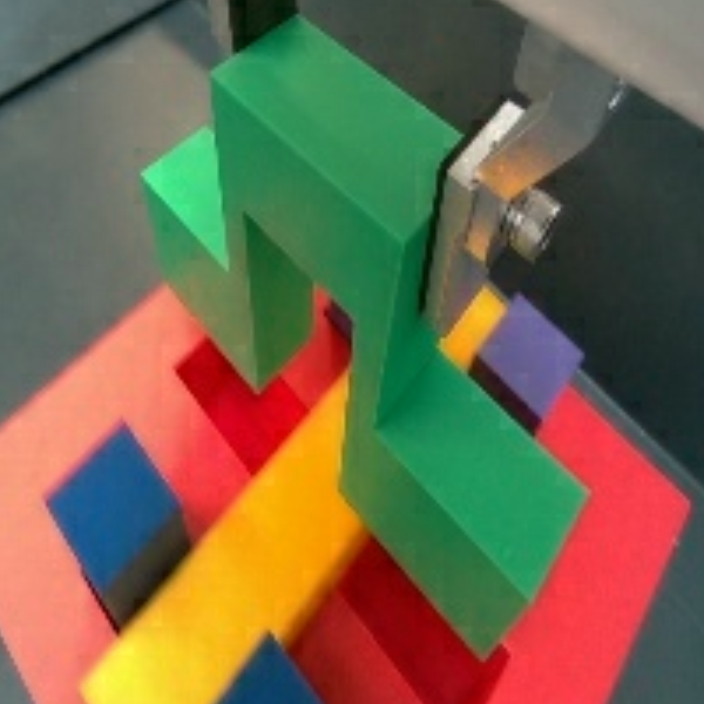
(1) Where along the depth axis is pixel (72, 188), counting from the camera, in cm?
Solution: The camera is 35.4 centimetres from pixel (72, 188).
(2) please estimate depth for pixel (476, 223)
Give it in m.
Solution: Roughly 0.111 metres.
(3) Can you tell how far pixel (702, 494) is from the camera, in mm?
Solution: Its depth is about 316 millimetres.
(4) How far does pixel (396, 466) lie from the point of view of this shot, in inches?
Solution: About 6.2 inches from the camera.
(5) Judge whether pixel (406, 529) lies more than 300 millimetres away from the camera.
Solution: nope
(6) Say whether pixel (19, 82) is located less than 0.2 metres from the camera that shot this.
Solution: nope
